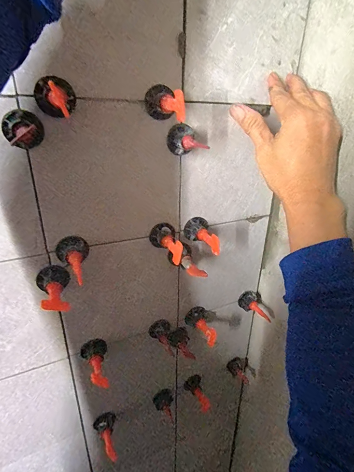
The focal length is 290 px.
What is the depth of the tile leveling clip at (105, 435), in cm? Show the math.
Endpoints: (110, 411), (111, 462)
Actual span ≈ 7.4 cm
Apparent span = √((111 − 110)² + (462 − 411)²) = 51 px
Distance from the camera = focal length × actual span / apparent span = 290 × 7.4 / 51 = 42.1 cm
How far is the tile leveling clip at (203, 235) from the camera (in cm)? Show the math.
Endpoints: (184, 225), (220, 247)
Actual span ≈ 5.3 cm
Apparent span = √((220 − 184)² + (247 − 225)²) = 42 px
Distance from the camera = focal length × actual span / apparent span = 290 × 5.3 / 42 = 36.6 cm
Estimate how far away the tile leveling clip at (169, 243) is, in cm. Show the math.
Endpoints: (150, 229), (182, 258)
Actual span ≈ 5.0 cm
Apparent span = √((182 − 150)² + (258 − 229)²) = 43 px
Distance from the camera = focal length × actual span / apparent span = 290 × 5.0 / 43 = 33.7 cm
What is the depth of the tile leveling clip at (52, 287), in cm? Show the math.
Endpoints: (52, 264), (52, 311)
Actual span ≈ 4.8 cm
Apparent span = 311 − 264 = 47 px
Distance from the camera = focal length × actual span / apparent span = 290 × 4.8 / 47 = 29.6 cm
